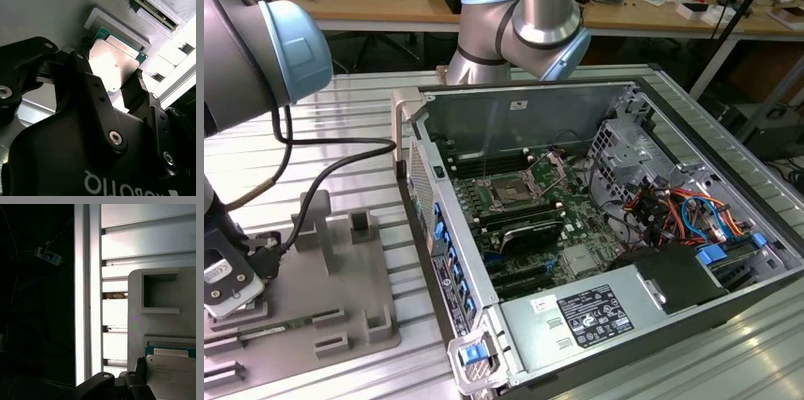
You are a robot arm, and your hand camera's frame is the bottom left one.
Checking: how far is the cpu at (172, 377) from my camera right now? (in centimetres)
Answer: 14.3cm
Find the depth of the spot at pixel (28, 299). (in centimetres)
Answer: 119.2cm
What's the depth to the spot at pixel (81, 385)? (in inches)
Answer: 4.5in
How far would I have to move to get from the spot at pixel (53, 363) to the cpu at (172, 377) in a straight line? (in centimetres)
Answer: 107.5cm
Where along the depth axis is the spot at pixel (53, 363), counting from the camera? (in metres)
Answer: 1.092m
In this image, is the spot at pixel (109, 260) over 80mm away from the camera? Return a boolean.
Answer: True
